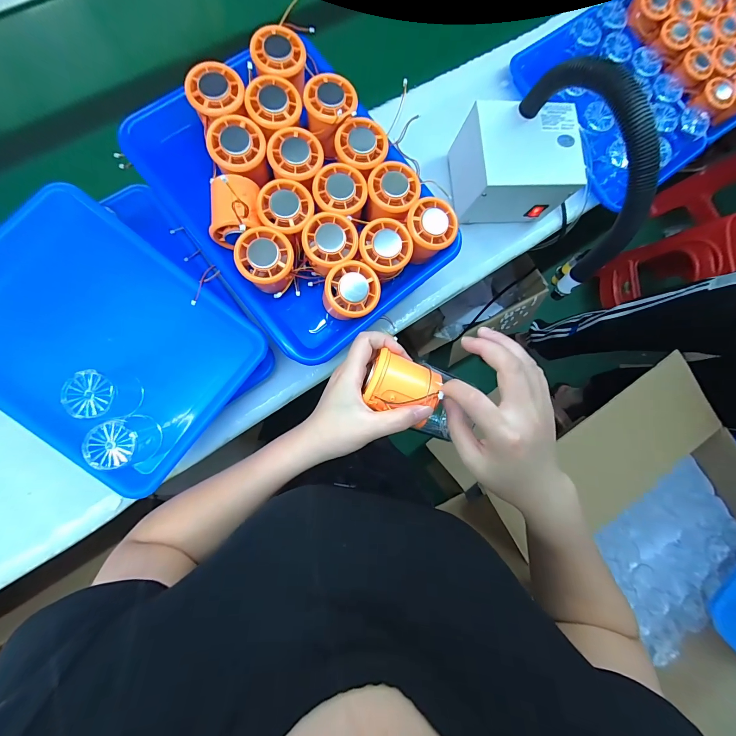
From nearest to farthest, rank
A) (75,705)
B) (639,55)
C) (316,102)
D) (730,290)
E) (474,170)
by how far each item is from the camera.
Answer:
(75,705) < (316,102) < (474,170) < (639,55) < (730,290)

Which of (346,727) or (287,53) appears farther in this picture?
(287,53)

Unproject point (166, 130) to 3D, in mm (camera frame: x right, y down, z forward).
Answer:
(-232, -273, 374)

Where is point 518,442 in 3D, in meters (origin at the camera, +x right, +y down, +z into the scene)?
(0.100, 0.050, 0.215)

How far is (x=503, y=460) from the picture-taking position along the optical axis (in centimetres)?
22.6

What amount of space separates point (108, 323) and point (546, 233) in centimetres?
70.7

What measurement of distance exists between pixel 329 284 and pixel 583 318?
0.988 meters

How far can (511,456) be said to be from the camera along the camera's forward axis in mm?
222

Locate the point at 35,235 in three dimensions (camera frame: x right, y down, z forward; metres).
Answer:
(-0.406, -0.161, 0.396)

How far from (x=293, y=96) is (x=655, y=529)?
103.8 centimetres

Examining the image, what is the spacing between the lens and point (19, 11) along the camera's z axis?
531 millimetres

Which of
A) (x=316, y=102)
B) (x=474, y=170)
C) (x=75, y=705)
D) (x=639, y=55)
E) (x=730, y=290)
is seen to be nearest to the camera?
(x=75, y=705)

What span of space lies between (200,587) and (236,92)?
432mm

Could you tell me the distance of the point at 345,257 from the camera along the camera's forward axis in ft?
1.110

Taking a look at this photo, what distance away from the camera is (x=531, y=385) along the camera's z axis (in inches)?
8.99

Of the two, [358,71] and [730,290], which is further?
[730,290]

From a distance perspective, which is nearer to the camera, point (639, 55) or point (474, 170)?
point (474, 170)

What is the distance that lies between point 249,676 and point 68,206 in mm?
528

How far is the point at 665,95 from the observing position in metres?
0.549

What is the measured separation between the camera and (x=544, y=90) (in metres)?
0.427

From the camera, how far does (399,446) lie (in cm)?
42.3

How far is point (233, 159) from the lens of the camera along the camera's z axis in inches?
13.06

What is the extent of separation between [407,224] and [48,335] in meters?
0.476
